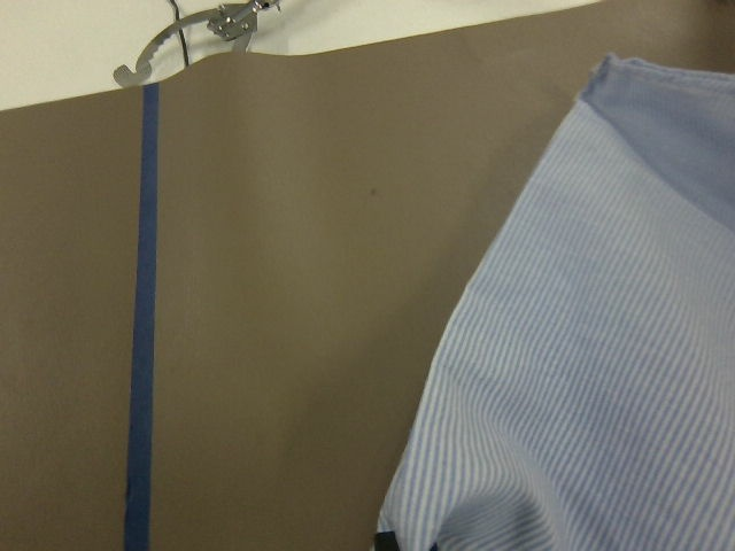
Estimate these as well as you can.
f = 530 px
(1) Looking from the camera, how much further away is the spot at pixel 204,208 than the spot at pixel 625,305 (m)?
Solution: 0.055
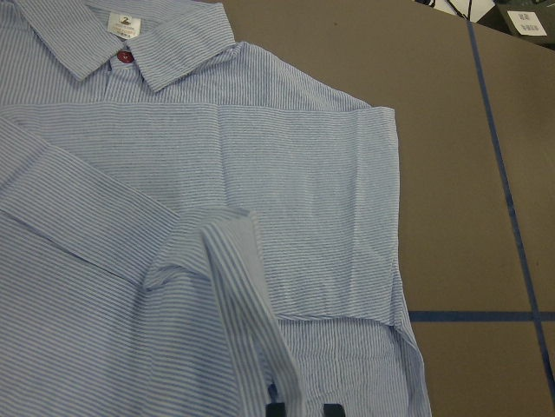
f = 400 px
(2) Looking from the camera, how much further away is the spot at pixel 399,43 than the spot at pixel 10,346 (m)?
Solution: 0.245
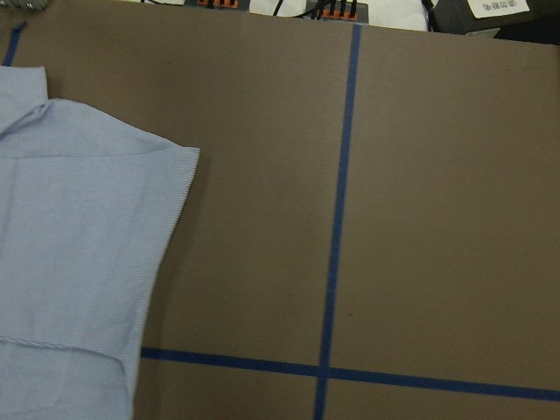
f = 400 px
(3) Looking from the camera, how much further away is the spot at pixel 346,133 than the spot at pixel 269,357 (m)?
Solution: 0.063
